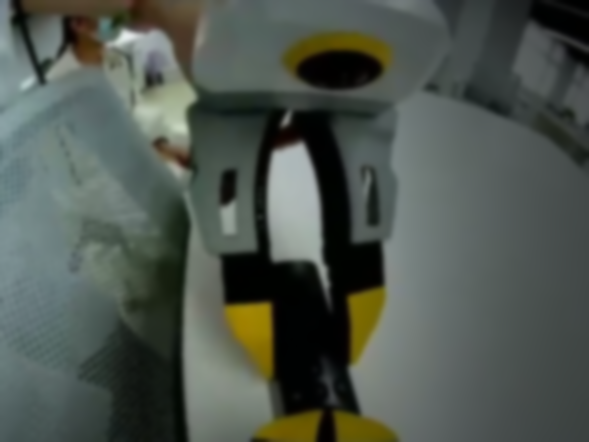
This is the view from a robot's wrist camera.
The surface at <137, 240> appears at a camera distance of 19 centimeters.
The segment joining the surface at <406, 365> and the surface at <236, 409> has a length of 11 centimeters.
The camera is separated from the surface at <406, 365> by 15 centimeters.
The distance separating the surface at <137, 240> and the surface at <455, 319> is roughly 25 centimeters.
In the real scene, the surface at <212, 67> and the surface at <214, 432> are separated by 17 centimeters, point to point.
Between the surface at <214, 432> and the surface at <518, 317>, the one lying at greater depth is the surface at <518, 317>.
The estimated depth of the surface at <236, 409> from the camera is 13 centimeters.
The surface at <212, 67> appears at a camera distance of 7 centimeters.
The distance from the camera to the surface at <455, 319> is 18 centimeters.
